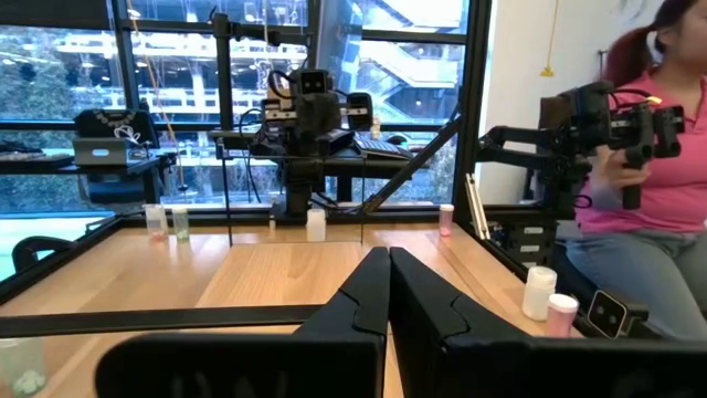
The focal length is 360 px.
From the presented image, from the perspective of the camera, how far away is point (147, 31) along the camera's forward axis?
9.101 ft

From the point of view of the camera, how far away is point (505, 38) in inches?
93.93

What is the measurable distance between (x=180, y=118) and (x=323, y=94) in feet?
8.90

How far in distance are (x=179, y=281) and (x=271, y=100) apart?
321 millimetres

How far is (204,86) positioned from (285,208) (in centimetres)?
246.6

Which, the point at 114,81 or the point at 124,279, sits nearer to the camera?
the point at 124,279

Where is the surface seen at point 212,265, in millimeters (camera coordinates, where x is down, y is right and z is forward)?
(101, -232, 575)

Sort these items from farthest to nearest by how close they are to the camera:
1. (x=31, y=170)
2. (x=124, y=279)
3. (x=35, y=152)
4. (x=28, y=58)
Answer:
1. (x=28, y=58)
2. (x=35, y=152)
3. (x=31, y=170)
4. (x=124, y=279)

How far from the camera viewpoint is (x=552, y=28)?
2379mm

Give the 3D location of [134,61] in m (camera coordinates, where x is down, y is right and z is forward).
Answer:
(-1.129, -1.773, 2.823)

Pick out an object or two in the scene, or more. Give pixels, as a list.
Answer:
- person [652,166]

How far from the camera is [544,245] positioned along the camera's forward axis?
85.9 centimetres

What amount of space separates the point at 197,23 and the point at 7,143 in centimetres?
152.2

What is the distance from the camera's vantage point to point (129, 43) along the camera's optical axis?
2792 mm

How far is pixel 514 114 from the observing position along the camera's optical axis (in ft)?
8.26

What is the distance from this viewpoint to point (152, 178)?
2.38 meters

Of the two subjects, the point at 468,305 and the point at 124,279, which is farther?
the point at 124,279

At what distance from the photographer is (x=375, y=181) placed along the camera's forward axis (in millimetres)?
1288
